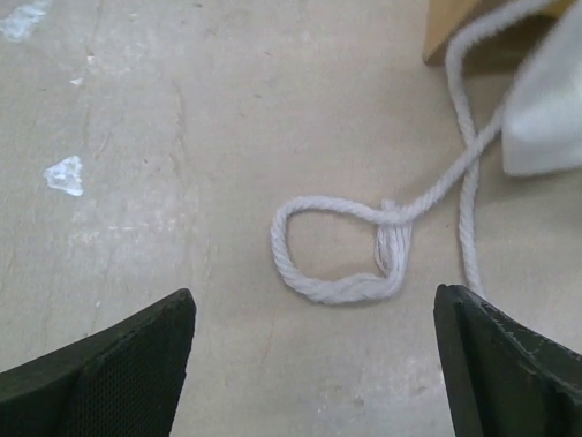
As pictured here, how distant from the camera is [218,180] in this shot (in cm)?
22.9

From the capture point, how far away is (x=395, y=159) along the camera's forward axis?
0.757 feet

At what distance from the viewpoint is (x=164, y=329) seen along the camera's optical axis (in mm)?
122

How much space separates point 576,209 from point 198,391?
201 millimetres

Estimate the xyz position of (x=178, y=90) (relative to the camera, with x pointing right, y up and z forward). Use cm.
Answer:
(-5.0, 5.8, 22.9)

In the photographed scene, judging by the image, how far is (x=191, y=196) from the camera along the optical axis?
22.9 cm

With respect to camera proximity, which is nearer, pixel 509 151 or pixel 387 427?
pixel 509 151

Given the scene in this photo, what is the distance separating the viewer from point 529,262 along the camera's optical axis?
231mm

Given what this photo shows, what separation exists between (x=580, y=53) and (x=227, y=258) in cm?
16.2

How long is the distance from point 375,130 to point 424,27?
57 mm

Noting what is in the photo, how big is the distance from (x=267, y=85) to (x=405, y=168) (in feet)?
0.245

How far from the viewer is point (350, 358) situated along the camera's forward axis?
0.753 ft

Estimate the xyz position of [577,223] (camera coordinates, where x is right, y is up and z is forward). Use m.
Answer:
(0.143, -0.002, 0.232)

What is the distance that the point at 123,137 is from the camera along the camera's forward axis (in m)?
0.229

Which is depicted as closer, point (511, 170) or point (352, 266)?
point (511, 170)

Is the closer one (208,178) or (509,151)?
(509,151)

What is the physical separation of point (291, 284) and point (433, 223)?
0.073 m

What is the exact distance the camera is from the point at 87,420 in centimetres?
8.8

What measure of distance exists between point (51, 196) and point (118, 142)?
37 mm

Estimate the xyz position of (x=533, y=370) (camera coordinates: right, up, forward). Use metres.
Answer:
(0.041, -0.026, 0.081)

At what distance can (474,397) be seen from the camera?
111 millimetres
